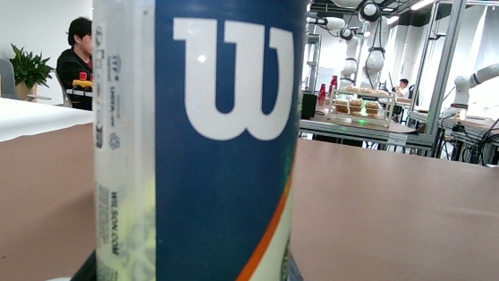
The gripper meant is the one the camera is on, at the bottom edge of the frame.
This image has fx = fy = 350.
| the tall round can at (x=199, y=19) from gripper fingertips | 125 millimeters |
